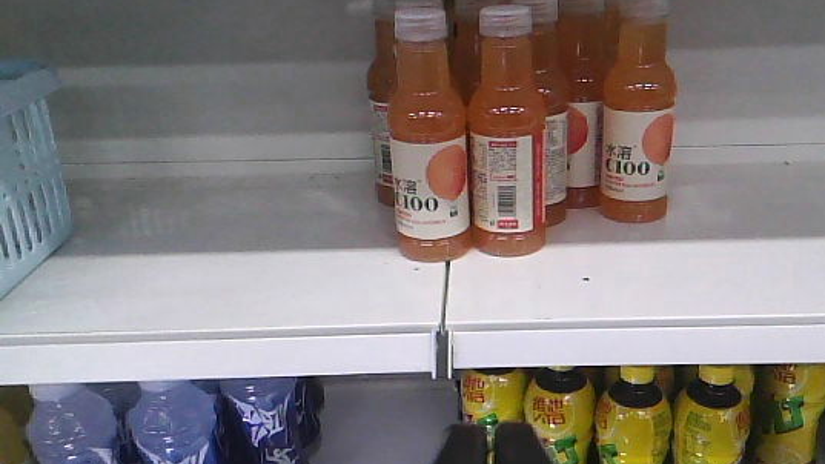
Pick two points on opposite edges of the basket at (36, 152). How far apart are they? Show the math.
Physical size: about 16.7 cm
Edge pixels: (36, 63), (36, 266)
Size in pixels = 266 - 63 = 203 px
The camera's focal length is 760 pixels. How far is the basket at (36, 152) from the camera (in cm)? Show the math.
Distance = focal length * physical size / size in pixels = 760 * 16.7 / 203 = 62.5 cm
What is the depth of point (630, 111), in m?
0.663
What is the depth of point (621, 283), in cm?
60.1
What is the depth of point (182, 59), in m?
0.802
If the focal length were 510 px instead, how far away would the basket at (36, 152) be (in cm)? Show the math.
Distance = focal length * physical size / size in pixels = 510 * 16.7 / 203 = 42.0 cm
